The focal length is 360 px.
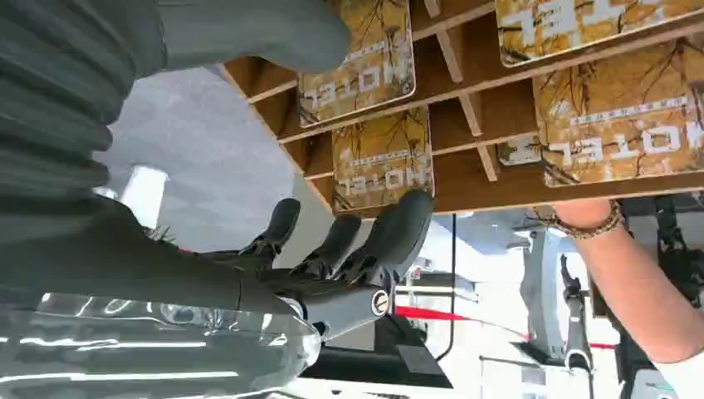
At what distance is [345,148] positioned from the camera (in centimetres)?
16.5

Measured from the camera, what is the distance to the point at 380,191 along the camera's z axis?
0.503ft

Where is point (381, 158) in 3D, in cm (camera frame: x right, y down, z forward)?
(1.2, -1.9, 15.4)

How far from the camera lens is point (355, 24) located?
13.1 centimetres

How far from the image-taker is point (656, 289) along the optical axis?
423mm

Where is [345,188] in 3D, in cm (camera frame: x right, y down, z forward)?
(-0.3, -0.6, 16.3)

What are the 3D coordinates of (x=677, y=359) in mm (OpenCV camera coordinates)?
(395, 191, 433)

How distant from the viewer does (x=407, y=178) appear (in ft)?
0.48

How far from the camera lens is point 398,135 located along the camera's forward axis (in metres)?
0.15

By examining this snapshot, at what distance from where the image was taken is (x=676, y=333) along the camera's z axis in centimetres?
42.9

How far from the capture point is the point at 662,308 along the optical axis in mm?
427

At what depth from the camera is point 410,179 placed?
14.7 centimetres
